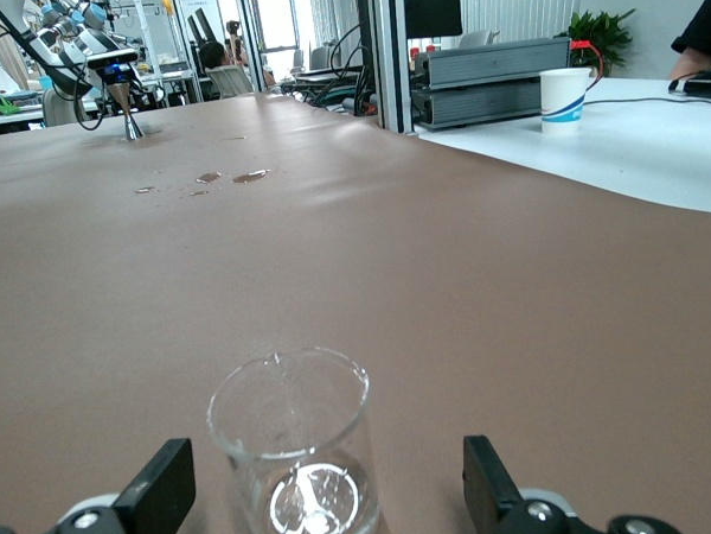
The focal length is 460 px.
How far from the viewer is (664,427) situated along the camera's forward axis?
0.585 feet

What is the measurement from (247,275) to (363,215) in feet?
0.45

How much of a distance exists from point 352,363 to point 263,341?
0.197 ft

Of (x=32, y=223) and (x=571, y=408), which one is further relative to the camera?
(x=32, y=223)

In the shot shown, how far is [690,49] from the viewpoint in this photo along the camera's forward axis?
40.83 inches

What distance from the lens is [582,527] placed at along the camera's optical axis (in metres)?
0.10

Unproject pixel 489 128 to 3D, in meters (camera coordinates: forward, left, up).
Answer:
(0.764, -0.224, 0.230)

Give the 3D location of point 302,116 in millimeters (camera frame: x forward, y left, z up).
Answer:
(1043, 119, 339)

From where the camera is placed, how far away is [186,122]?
1.22 meters

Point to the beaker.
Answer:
(296,453)

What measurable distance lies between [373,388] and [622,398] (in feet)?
0.36

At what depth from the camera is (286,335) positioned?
0.27 metres

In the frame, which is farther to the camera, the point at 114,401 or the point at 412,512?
the point at 114,401

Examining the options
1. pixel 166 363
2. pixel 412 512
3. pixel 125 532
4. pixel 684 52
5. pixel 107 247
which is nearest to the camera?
pixel 125 532

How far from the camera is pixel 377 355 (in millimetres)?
242

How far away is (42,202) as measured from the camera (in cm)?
62.7

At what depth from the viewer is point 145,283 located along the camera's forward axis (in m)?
0.36

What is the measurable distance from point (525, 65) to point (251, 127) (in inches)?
22.14
